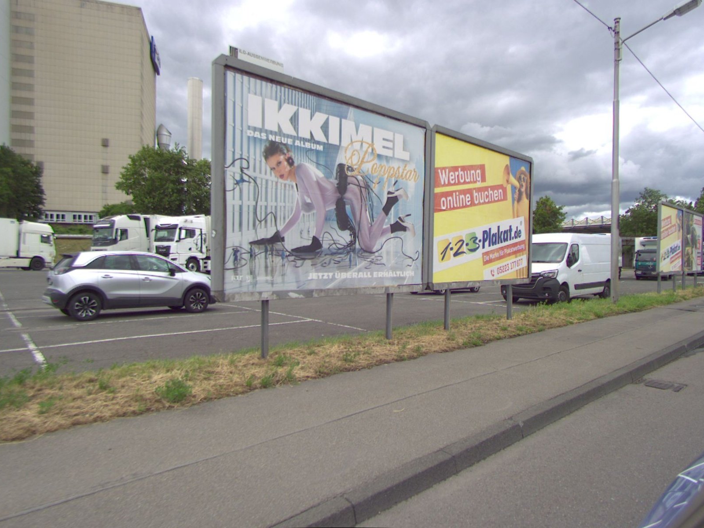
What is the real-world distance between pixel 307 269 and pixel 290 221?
0.67m

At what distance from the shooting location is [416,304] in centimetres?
1382

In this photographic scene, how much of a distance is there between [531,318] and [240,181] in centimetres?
711

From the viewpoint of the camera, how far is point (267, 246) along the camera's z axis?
5.44 metres

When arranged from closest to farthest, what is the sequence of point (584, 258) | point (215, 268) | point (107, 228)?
1. point (215, 268)
2. point (584, 258)
3. point (107, 228)

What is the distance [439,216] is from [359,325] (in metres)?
3.06

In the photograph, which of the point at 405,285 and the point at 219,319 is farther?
the point at 219,319

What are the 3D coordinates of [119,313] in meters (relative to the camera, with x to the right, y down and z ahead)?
(-6.07, 1.24, 11.27)

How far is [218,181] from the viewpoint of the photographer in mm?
4928

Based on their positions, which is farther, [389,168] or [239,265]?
[389,168]

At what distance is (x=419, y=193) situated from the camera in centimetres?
731

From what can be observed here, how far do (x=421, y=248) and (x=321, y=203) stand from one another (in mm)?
2192

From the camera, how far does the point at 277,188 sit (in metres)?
5.50

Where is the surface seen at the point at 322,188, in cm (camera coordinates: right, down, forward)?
(-41, -101, 599)

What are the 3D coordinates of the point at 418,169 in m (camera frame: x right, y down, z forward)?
(1.10, -1.51, 7.25)

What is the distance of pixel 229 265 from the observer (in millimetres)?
5097

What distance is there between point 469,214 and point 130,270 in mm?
7937

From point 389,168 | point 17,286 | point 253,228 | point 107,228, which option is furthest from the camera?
point 107,228

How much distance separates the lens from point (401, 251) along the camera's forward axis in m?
7.08

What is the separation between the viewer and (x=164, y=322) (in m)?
9.58

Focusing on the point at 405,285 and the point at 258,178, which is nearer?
the point at 258,178

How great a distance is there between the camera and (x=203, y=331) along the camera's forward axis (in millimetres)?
8401

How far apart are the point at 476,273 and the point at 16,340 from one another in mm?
8280
